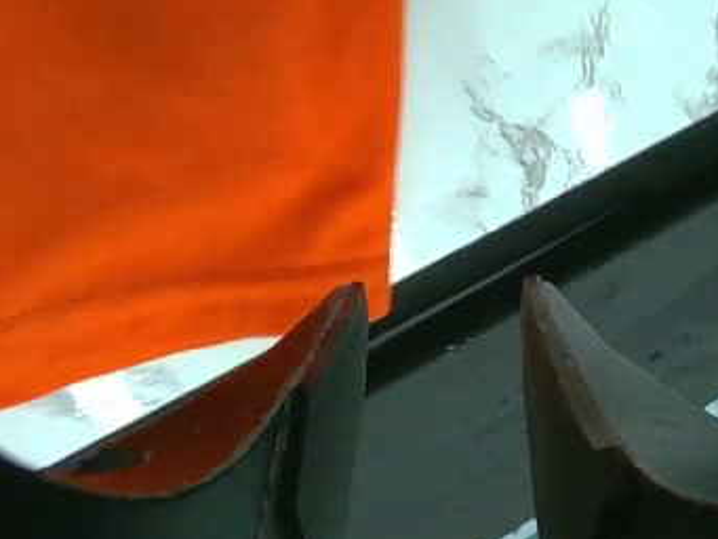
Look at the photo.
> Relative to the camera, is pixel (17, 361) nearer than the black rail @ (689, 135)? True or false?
True
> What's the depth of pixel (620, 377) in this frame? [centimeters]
9.9
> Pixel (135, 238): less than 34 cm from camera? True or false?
True
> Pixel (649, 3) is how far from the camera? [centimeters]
23.1
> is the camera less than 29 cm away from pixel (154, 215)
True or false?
True
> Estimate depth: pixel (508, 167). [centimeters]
24.6
